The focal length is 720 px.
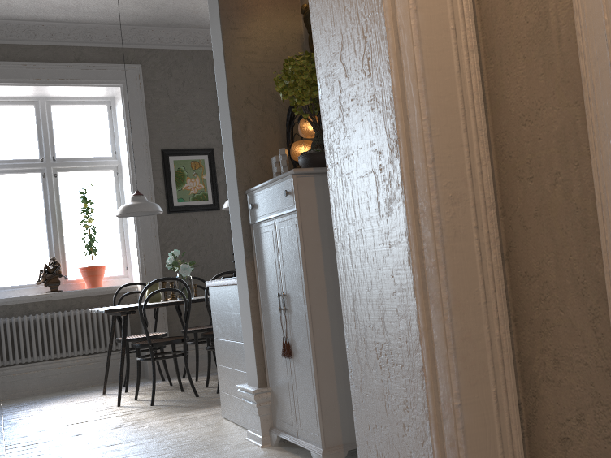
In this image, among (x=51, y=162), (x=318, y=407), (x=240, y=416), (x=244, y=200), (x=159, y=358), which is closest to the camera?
(x=318, y=407)

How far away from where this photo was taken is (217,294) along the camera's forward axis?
4.35 meters

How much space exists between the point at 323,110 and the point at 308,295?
4.39 feet

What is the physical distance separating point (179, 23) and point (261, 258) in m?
4.05

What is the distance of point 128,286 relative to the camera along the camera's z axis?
6890 millimetres

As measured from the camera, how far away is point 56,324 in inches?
258

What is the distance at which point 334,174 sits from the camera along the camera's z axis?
1.83m

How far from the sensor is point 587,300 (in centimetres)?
140

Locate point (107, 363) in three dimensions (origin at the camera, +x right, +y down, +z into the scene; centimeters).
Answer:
(-166, 113, 606)

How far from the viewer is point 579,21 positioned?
132 centimetres

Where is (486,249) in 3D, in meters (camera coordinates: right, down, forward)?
(0.40, 0.05, 1.56)

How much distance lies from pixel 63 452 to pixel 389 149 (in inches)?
125

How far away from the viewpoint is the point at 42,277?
664 centimetres

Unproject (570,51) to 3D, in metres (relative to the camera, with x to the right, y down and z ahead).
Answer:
(0.52, -0.35, 1.40)

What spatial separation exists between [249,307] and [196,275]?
343cm

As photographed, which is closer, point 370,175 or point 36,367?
point 370,175

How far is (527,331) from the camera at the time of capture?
157 cm

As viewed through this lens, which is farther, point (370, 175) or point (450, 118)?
point (370, 175)

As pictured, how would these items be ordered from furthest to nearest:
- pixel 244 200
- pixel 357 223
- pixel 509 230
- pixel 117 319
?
pixel 117 319, pixel 244 200, pixel 357 223, pixel 509 230

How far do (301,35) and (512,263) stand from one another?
8.51 ft

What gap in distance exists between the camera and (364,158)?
1677 mm

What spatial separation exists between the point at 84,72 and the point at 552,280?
6.03m
